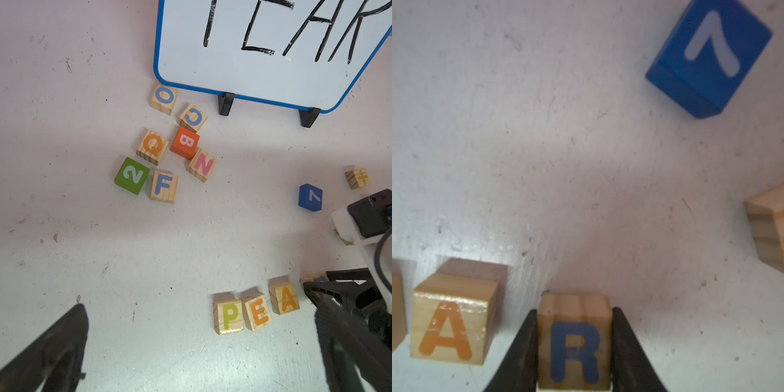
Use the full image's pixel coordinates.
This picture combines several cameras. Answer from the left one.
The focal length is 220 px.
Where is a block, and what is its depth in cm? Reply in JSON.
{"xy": [285, 297], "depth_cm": 27.1}
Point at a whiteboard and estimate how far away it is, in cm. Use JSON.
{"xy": [269, 74], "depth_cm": 30.4}
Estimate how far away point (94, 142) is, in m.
0.262
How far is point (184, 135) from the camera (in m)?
0.283
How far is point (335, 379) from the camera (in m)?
0.081
